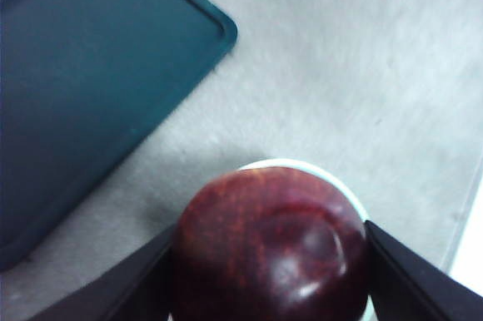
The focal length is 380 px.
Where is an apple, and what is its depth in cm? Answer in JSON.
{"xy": [269, 250], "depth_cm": 9.6}
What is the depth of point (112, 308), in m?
0.08
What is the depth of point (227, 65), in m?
0.34
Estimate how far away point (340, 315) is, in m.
0.10
